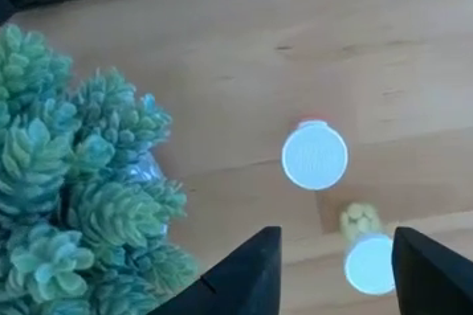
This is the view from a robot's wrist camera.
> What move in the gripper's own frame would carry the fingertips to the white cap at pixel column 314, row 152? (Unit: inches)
Left 0.1 inches, up 0.3 inches, forward 2.6 inches.
